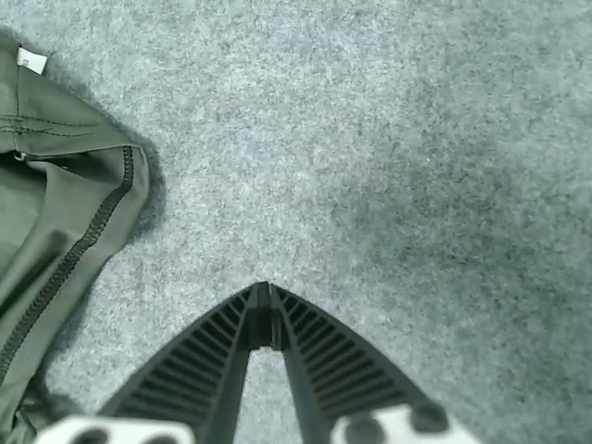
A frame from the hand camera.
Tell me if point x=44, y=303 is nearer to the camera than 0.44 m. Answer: Yes.
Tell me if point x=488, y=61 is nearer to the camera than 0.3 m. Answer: Yes.
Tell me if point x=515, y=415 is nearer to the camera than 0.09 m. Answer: No.
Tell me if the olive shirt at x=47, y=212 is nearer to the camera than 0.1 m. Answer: No.
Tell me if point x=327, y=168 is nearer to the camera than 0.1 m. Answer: No.
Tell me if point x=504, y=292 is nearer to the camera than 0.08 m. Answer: No.
